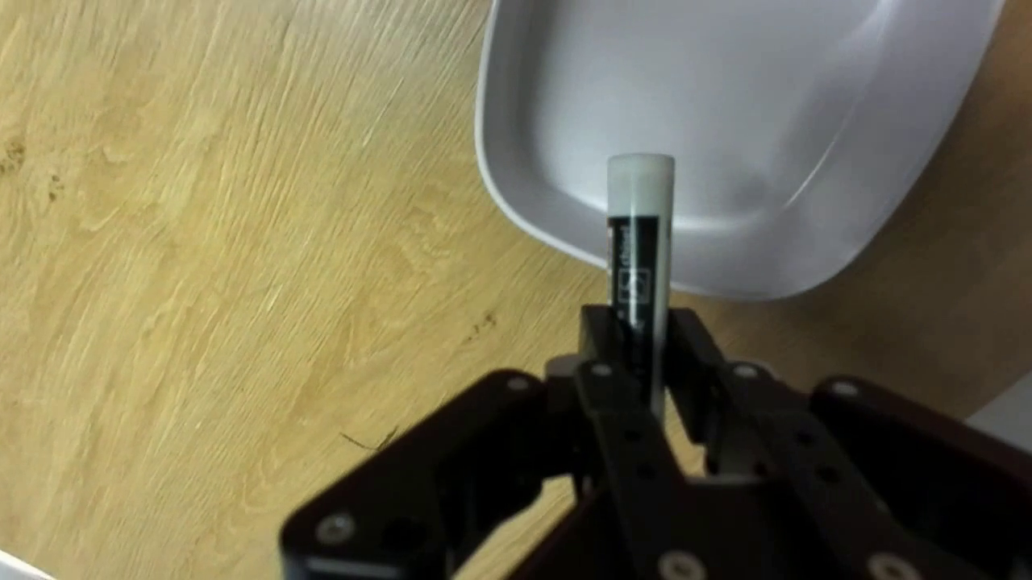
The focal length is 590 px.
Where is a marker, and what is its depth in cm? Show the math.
Position in the image: (639, 170)
Edges: (609, 286), (668, 287)
Apparent size = √((668 - 609)² + (287 - 286)²) = 59 px
Physical size ≈ 1.6 cm
Distance = focal length × physical size / apparent size = 590 × 1.6 / 59 = 16.0 cm
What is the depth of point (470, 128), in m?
0.30
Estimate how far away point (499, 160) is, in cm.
25.3
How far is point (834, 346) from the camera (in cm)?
33.3
